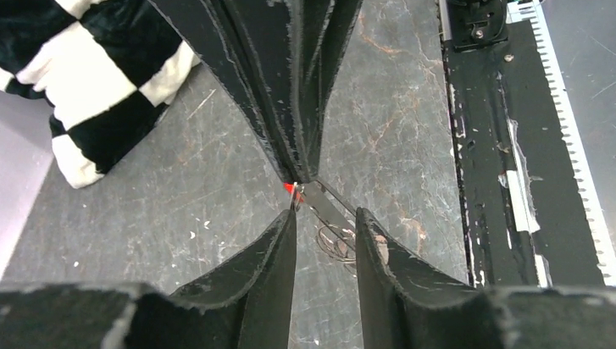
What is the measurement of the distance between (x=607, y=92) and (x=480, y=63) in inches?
5.74

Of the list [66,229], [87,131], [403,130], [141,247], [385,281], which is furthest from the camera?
[66,229]

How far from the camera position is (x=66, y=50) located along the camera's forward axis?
0.538m

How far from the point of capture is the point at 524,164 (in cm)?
38.8

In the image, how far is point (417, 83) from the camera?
48.8 cm

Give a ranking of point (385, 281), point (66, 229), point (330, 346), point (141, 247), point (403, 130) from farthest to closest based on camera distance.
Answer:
point (66, 229) → point (141, 247) → point (403, 130) → point (330, 346) → point (385, 281)

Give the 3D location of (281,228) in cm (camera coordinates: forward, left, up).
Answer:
(12.3, 0.8, -1.8)

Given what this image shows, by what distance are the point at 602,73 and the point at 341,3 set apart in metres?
0.428

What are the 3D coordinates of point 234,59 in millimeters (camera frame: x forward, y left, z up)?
(100, 20, 31)

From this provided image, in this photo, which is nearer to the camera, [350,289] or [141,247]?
[350,289]

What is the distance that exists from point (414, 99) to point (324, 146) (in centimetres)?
13.5

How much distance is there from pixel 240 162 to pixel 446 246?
1.000ft

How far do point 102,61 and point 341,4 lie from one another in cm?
52.0

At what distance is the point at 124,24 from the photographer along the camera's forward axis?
21.36 inches

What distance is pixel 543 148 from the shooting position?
387mm

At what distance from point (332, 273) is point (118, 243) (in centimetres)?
33.5

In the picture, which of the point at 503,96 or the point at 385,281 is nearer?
the point at 385,281

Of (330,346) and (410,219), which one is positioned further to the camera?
(410,219)

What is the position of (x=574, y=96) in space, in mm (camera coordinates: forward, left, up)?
(399, -307, 90)

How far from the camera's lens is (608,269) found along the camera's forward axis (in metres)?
0.320

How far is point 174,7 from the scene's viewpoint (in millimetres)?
90

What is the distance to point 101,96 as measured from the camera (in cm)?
55.0

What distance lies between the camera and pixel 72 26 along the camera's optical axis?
1.777ft
